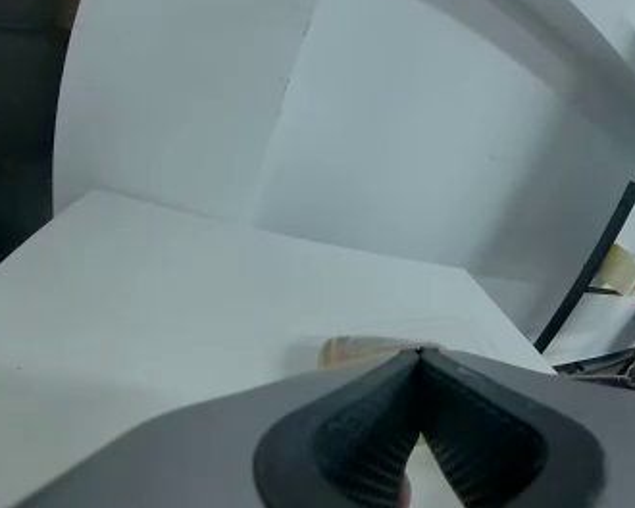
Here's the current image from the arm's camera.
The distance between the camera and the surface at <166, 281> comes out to 36.9 cm.
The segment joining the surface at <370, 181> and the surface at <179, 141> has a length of 43.5 cm.
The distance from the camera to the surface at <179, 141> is 46.6 cm.
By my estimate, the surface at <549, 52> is 51.1 cm from the camera.
